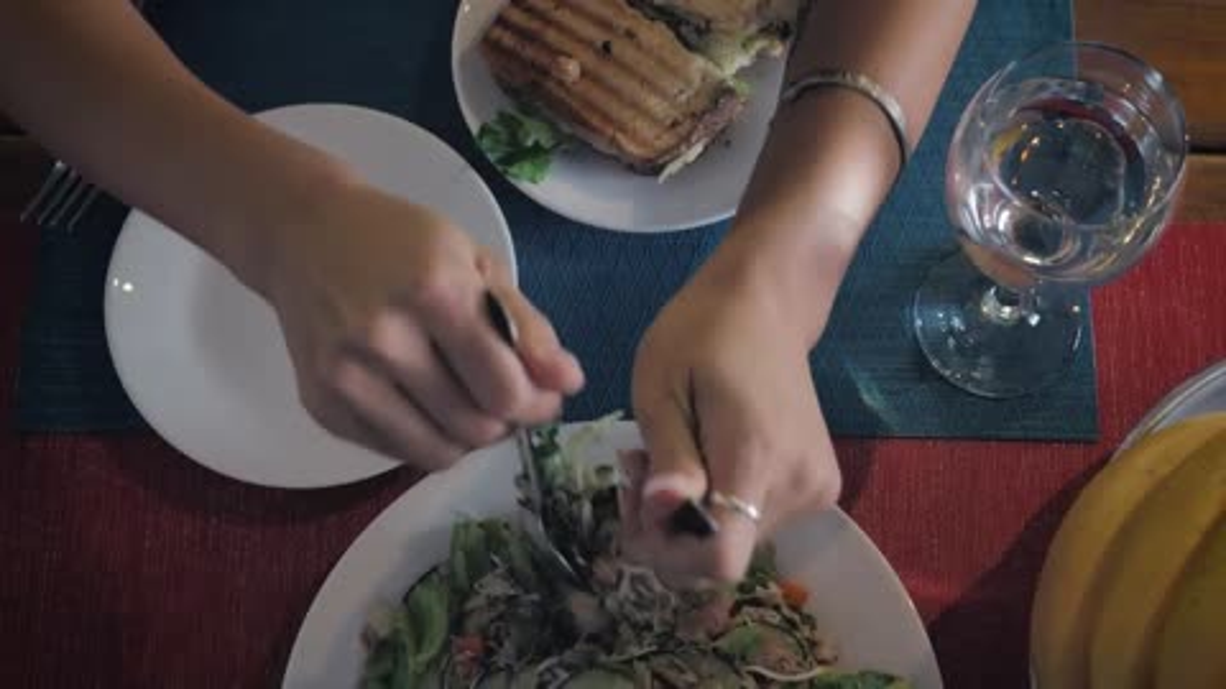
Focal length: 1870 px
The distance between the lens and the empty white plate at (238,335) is 974 millimetres.
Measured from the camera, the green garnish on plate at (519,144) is 987 millimetres away.
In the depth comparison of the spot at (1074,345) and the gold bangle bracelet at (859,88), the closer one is the gold bangle bracelet at (859,88).
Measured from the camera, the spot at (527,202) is 1005 millimetres away.
